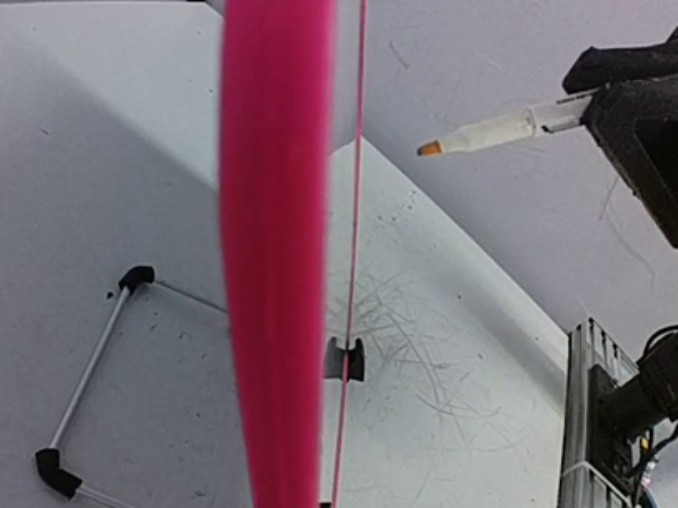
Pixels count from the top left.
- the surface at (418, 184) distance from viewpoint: 77.2cm.
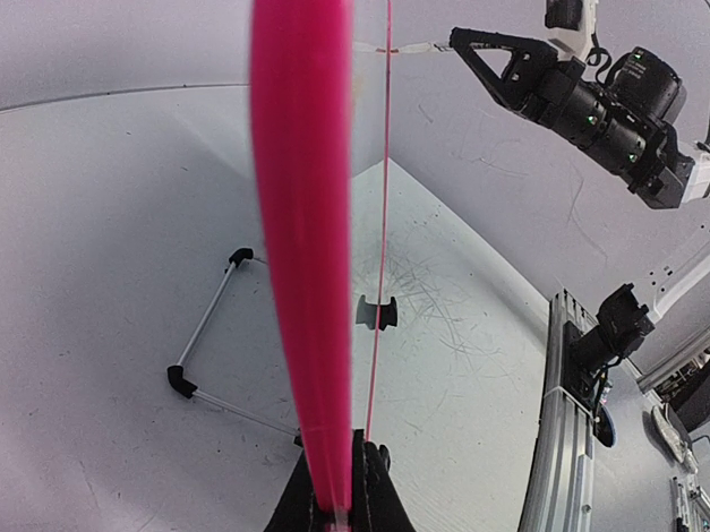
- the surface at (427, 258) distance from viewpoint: 55.3cm.
